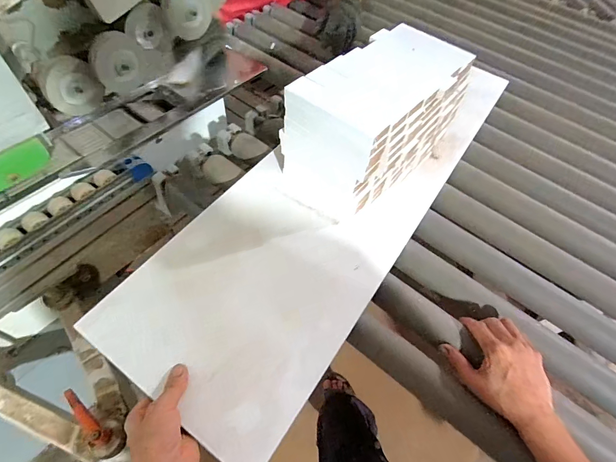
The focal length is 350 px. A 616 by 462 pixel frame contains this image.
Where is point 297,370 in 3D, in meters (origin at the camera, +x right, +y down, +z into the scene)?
(-0.013, 0.177, 0.437)

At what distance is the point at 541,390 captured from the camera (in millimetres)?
426

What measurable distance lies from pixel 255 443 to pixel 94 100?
2.094ft

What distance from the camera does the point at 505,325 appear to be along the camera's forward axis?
476mm

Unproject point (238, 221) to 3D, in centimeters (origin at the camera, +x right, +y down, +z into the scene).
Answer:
(-11.5, -1.5, 57.5)

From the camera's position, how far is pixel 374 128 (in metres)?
0.442

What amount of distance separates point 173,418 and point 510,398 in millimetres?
392

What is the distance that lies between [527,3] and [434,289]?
1.183 metres

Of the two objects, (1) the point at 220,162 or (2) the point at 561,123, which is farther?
(2) the point at 561,123

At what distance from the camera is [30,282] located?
23.37 inches

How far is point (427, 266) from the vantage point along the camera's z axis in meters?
0.560

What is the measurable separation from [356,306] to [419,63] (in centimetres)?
38.5

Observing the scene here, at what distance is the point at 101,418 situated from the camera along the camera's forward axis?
0.536 meters

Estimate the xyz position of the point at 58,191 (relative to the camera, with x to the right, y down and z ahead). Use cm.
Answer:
(-43.5, -6.8, 60.3)

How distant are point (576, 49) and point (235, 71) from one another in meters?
1.109

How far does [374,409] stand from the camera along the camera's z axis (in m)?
1.227

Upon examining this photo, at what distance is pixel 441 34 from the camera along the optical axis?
124.3 centimetres

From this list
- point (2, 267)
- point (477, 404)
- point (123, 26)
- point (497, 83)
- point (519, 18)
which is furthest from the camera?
point (519, 18)

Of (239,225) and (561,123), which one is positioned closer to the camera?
(239,225)

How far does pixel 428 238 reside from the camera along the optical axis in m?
0.624

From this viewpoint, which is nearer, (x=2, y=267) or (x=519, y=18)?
(x=2, y=267)

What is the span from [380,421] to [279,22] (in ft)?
4.370

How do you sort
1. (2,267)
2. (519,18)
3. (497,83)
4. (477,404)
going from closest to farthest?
(477,404) → (2,267) → (497,83) → (519,18)
